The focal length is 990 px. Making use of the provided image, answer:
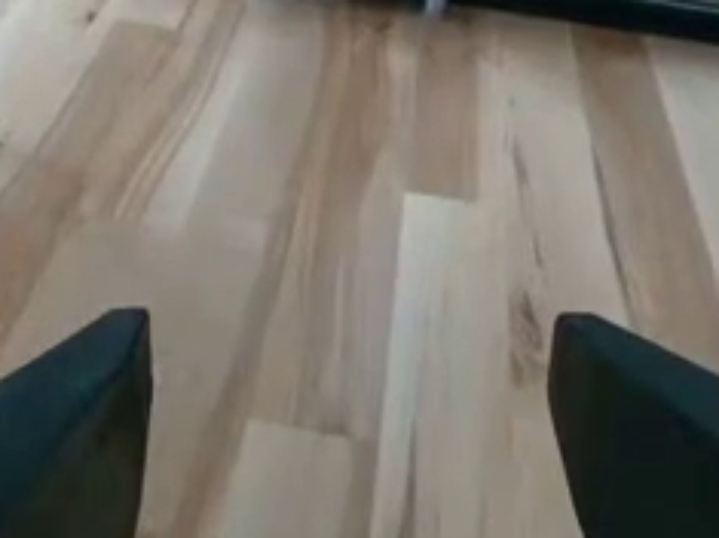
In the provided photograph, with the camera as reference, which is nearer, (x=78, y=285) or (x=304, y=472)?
(x=304, y=472)

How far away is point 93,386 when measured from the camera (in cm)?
8.3

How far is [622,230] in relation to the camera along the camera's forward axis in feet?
1.463

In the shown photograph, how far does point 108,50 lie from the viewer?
0.503 meters

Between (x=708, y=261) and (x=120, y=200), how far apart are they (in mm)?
251

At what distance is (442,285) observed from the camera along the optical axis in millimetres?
399

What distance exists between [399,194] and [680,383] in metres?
0.355

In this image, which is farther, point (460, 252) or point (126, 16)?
point (126, 16)

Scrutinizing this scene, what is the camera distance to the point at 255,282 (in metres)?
0.384

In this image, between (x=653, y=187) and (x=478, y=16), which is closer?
(x=653, y=187)

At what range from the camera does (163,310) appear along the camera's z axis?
364 millimetres

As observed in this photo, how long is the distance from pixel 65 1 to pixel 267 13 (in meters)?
0.115

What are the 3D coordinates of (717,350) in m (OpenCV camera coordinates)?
(0.136, 0.030, 0.394)

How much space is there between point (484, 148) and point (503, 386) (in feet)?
0.512

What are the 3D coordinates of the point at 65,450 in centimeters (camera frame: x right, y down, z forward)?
(-2.2, 1.3, 7.3)

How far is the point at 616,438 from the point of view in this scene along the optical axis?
3.71 inches

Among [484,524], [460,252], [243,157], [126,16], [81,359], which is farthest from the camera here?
[126,16]

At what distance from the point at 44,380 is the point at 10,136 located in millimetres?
380

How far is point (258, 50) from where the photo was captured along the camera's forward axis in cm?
52.4

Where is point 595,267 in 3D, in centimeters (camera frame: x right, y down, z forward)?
(9.7, -0.2, 42.2)

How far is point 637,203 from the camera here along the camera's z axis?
463 mm

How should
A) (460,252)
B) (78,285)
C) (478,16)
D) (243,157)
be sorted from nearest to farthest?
(78,285)
(460,252)
(243,157)
(478,16)

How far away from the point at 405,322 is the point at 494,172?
117 millimetres
